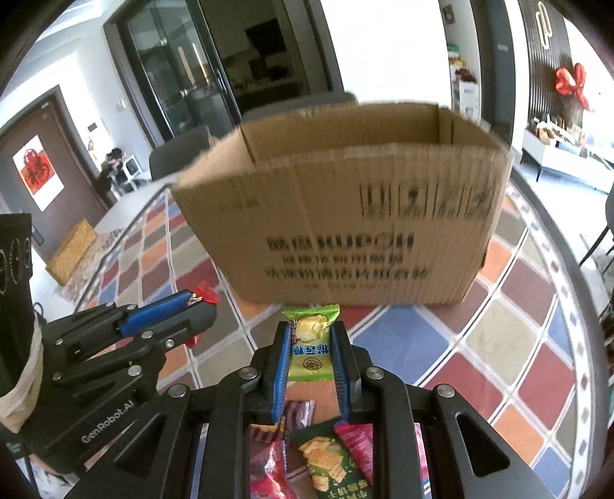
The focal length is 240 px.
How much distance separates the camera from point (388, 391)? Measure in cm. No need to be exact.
6 centimeters
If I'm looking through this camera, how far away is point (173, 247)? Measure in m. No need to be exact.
0.38 meters
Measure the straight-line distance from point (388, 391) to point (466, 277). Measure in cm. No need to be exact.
14 centimeters
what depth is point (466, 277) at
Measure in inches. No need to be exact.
6 inches
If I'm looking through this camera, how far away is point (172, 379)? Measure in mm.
211 millimeters
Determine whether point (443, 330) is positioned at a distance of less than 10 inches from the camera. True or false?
true
